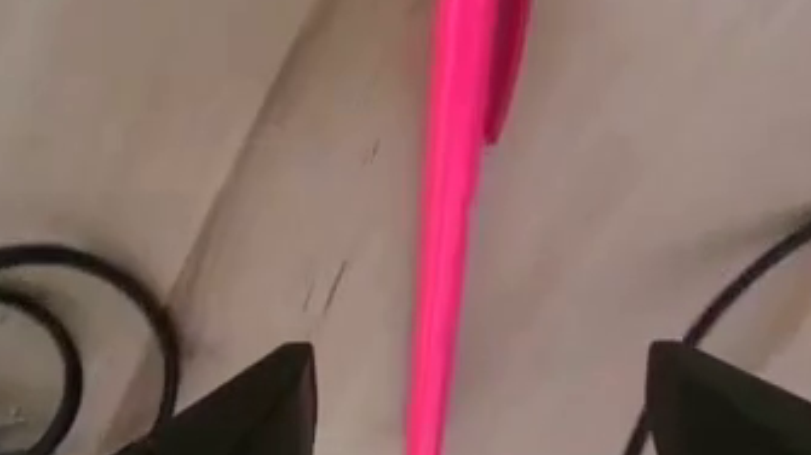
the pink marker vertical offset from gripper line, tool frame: 2.1 centimeters up
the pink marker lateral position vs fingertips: 0.2 centimeters left
